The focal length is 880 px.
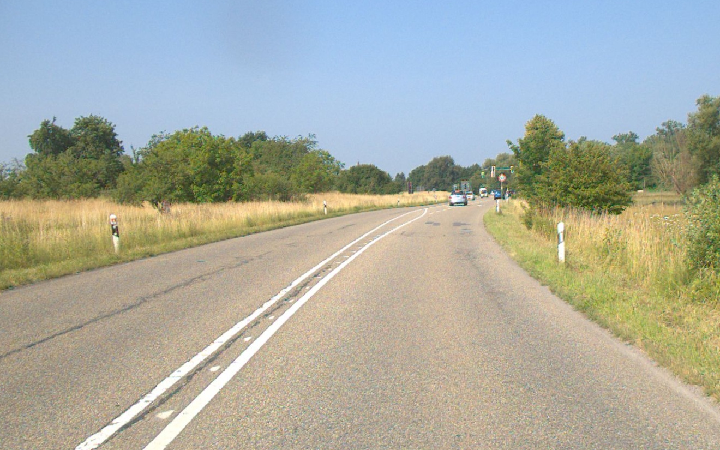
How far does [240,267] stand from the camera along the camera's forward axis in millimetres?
18580

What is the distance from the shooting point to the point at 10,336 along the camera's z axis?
9.70 m

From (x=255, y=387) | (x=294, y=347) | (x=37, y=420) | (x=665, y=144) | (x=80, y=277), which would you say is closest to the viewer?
(x=37, y=420)

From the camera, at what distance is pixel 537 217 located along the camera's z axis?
35.1 m

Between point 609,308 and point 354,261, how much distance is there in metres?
9.87

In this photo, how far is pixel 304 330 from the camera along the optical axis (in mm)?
10222

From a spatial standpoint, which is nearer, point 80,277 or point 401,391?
point 401,391

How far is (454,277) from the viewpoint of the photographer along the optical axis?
17.2 meters

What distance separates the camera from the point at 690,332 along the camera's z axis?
10390 millimetres

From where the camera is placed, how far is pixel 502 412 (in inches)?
255

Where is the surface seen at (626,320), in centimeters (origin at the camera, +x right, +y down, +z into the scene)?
(317, 108, 1037)

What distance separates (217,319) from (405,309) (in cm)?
268

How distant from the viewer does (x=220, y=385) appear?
24.0ft

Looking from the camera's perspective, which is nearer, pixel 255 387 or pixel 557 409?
pixel 557 409

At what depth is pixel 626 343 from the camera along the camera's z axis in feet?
31.3

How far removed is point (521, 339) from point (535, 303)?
3522 mm

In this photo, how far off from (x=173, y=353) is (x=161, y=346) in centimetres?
49

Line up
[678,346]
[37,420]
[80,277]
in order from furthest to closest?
[80,277] > [678,346] > [37,420]

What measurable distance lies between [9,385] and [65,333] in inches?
101

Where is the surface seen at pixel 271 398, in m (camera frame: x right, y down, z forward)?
(-0.68, 1.27, 6.90)

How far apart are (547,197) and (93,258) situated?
21.5 m

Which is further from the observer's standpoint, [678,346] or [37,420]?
[678,346]

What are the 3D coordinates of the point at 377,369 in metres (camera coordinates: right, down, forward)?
(0.17, 1.25, 8.06)
